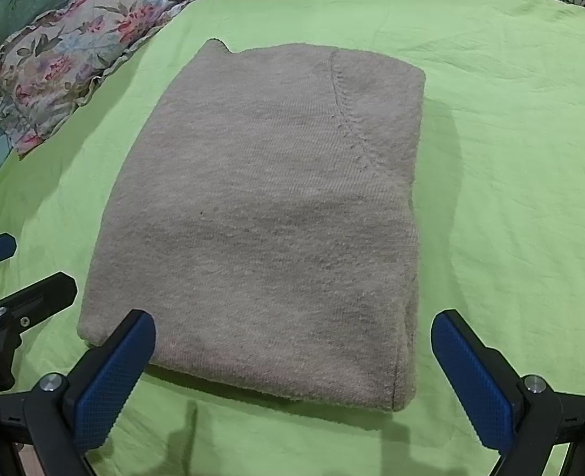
the spot at pixel x=104, y=386 depth value	2.8 in
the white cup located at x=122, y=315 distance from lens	can't see any white cup
sheet (x, y)	x=565, y=212
